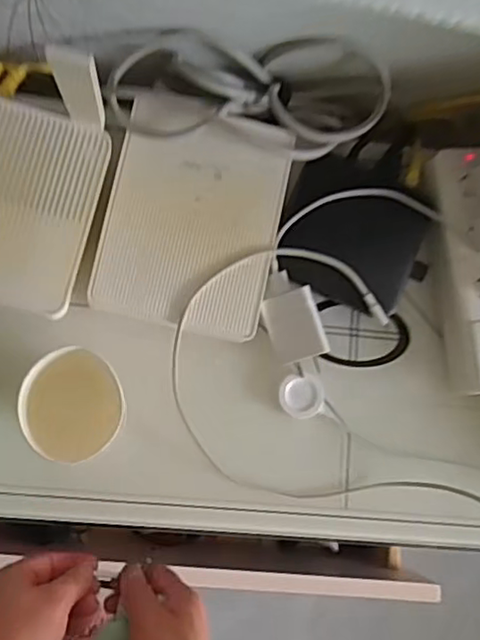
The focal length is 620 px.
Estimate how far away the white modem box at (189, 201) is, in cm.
47.1
